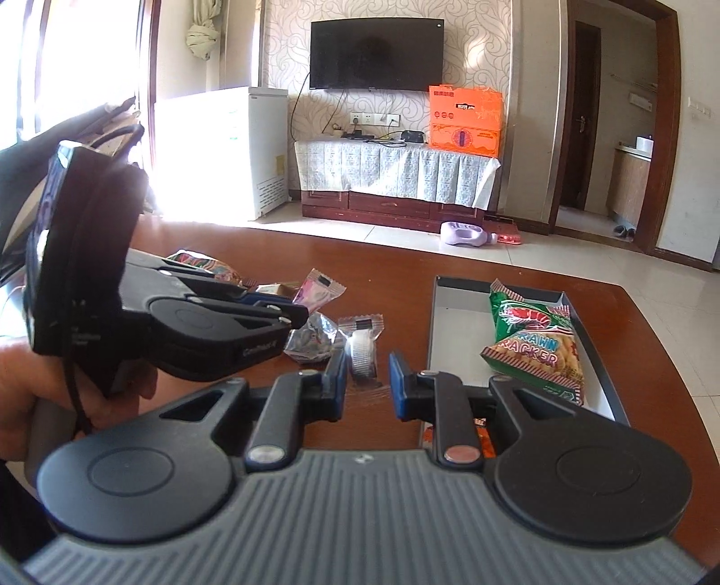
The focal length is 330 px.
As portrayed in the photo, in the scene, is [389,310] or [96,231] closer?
[96,231]

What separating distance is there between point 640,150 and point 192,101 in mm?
3632

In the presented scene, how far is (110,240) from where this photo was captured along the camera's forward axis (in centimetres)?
9.6

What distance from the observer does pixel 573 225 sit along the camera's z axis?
2352 mm

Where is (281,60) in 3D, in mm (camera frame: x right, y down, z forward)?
(-643, -1653, 2083)

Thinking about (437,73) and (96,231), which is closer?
(96,231)

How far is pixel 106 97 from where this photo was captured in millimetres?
1465

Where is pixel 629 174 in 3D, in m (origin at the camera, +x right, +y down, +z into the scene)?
(2.498, -0.991, 2.325)

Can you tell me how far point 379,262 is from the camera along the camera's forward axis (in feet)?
1.711

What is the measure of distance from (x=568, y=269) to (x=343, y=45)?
6.579ft

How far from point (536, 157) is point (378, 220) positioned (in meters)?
1.151

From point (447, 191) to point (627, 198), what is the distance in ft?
6.895

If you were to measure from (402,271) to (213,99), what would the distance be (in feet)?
6.246

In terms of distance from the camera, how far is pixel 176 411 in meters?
0.066

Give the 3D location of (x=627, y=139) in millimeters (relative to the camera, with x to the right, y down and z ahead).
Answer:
(2748, -1463, 2479)

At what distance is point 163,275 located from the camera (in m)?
0.163

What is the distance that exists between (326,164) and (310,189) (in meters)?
0.204

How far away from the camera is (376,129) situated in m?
2.163

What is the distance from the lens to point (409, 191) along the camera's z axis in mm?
1882

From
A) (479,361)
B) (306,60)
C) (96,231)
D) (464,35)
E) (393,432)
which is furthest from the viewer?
(306,60)

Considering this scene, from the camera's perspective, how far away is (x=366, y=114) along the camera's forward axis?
2.129 meters

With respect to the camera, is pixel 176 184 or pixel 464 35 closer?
pixel 464 35

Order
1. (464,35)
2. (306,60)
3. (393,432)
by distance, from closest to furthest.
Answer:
(393,432), (464,35), (306,60)
